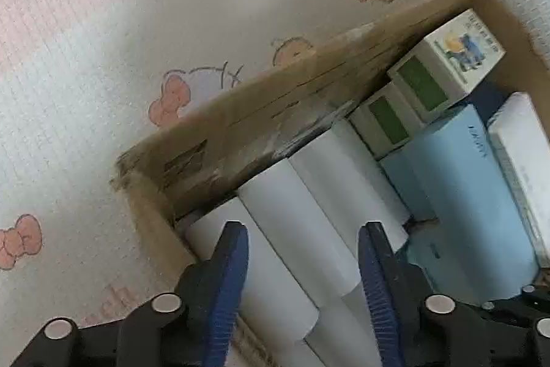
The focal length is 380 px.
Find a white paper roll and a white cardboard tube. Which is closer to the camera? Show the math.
White paper roll: pixel (280, 313), depth ≈ 21.9 cm
White cardboard tube: pixel (273, 197), depth ≈ 24.6 cm
Comparison: 21.9 < 24.6
Closer: white paper roll
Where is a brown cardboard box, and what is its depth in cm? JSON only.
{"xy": [195, 161], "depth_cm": 15.3}
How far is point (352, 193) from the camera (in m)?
0.267
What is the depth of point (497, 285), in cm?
24.4
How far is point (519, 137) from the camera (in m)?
0.256
